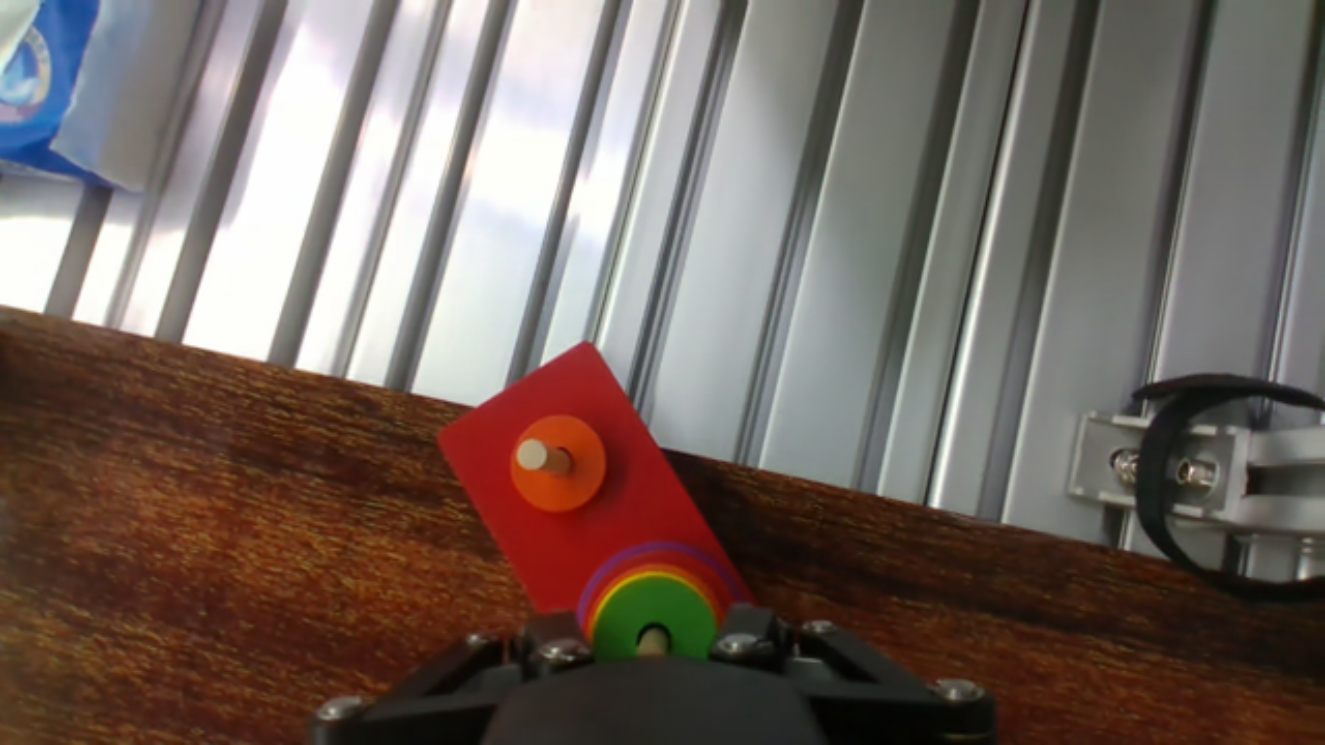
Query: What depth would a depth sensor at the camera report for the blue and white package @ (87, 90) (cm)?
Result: 28.8cm
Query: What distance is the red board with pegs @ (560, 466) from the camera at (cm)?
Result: 27.2cm
